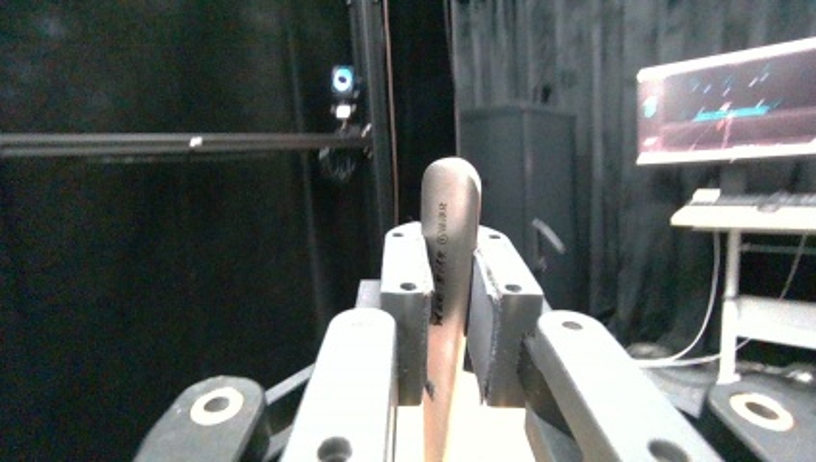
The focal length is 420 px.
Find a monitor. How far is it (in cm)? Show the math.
Location: (726, 104)
Edges: (722, 54), (731, 160)
Apparent size = √((731 − 722)² + (160 − 54)²) = 106 px
Real size ≈ 36.1 cm
Depth = focal length × real size ÷ apparent size = 420 × 36.1 ÷ 106 = 143.0 cm
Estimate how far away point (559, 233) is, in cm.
180.0
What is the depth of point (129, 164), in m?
1.070
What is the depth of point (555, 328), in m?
0.070
